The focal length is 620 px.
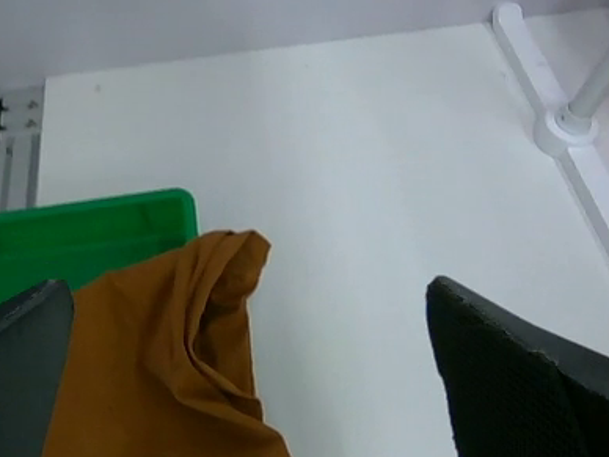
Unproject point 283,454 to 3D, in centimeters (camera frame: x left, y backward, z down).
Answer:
(1.4, -39.3, 14.4)

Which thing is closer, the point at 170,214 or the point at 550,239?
the point at 170,214

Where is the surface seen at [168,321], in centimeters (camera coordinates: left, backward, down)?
(9.8, -43.4, 6.6)

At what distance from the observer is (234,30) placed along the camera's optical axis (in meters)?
0.704

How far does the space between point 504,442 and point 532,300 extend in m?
0.506

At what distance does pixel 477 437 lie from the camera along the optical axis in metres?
0.121

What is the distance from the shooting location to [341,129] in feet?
2.222

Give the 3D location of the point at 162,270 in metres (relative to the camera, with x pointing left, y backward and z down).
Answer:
(0.111, -0.469, 0.033)

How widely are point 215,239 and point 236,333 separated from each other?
0.076 metres

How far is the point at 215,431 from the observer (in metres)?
0.406

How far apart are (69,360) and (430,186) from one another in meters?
0.390

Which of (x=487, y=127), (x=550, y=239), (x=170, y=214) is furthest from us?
(x=487, y=127)

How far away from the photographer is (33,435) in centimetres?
12.1

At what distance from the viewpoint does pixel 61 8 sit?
24.79 inches

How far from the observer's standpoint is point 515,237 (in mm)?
615

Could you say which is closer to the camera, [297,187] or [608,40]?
[297,187]

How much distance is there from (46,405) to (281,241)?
47.9cm

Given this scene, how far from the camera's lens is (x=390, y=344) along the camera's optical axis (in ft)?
1.827

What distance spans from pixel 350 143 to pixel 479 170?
13.5cm

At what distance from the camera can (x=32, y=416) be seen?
0.120 meters

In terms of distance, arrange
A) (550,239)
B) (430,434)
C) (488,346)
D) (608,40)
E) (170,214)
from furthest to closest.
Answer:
(608,40)
(550,239)
(170,214)
(430,434)
(488,346)

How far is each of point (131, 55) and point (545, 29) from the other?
1.631ft
